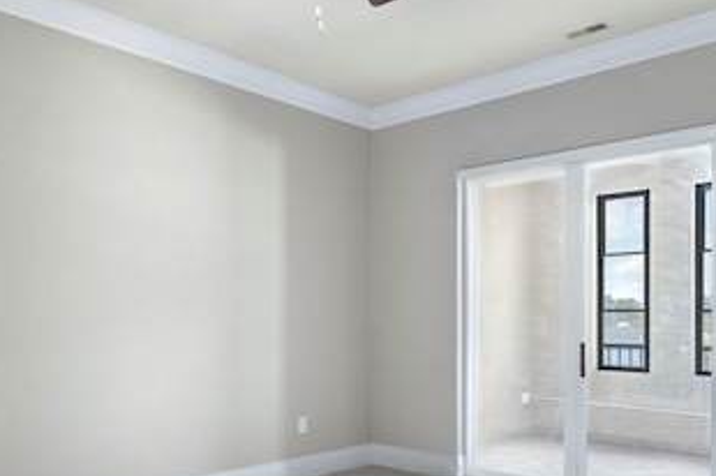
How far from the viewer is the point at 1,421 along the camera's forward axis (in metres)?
3.61

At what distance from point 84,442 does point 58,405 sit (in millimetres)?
265

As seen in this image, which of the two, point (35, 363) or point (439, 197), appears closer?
point (35, 363)

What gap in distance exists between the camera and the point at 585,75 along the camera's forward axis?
183 inches

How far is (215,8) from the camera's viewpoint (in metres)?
4.12

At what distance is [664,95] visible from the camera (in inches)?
169

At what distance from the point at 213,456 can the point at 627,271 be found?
3048 millimetres

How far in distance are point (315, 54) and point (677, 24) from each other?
2254 mm

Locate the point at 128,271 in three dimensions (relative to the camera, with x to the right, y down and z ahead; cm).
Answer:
(-139, 22, 424)

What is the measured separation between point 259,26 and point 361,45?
2.13ft

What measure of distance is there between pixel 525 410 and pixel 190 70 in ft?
10.9

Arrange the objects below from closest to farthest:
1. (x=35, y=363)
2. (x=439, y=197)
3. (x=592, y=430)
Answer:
(x=35, y=363) → (x=592, y=430) → (x=439, y=197)

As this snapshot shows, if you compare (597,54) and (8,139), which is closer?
(8,139)

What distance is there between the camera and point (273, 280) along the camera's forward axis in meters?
5.05

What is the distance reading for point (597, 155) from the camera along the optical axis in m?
4.55

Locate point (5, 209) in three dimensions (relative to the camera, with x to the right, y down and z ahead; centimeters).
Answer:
(-186, -13, 377)

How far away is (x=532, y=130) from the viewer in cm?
492

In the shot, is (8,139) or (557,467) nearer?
(8,139)

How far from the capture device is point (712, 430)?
3868 mm

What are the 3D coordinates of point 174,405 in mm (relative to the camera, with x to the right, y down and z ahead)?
(-1174, 1088, 4347)

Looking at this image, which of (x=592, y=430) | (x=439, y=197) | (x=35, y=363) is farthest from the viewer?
(x=439, y=197)

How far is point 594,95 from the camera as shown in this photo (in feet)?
15.1

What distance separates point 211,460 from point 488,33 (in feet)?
10.7
